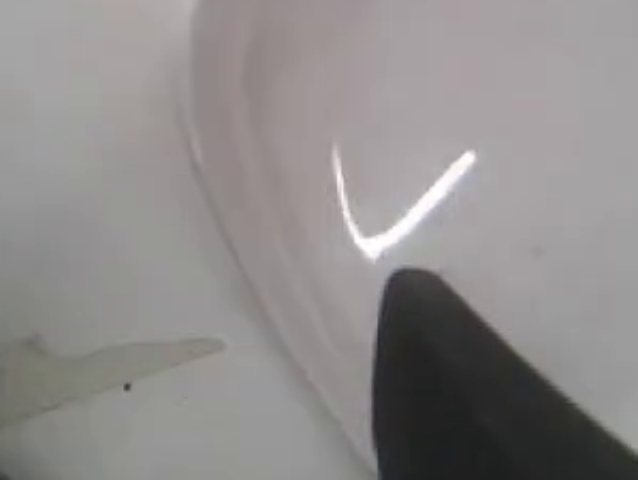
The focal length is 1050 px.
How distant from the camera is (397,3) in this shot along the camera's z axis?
246 mm

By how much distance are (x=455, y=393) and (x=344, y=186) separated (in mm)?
147

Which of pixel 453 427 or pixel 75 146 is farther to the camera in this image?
pixel 75 146

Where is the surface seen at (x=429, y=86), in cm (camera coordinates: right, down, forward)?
(2.7, -3.8, 25.9)

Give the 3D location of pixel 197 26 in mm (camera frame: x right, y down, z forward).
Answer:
(-26, -46, 221)

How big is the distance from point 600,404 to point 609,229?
0.186 ft

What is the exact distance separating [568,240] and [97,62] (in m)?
0.146

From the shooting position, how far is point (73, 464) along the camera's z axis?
0.248 metres

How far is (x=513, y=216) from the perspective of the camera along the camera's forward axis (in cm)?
28.7

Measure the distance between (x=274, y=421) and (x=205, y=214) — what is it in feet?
0.201

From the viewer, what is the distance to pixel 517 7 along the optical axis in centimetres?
26.3

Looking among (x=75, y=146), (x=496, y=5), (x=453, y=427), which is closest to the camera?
(x=453, y=427)

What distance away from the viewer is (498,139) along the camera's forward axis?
27.5 centimetres

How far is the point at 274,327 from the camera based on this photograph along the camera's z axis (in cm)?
26.2

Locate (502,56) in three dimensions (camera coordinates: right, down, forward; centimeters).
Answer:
(4.6, -4.6, 26.6)

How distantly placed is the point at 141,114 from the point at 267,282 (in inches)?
2.23

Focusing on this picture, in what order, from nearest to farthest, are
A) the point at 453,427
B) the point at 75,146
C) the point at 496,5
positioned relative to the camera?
the point at 453,427 → the point at 75,146 → the point at 496,5

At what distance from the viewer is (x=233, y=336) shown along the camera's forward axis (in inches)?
10.06

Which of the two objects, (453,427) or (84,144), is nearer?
(453,427)

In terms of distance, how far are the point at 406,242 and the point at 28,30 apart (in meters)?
0.114

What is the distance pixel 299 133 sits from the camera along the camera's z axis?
24.7 cm

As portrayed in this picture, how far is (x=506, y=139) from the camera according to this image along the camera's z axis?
0.907 ft
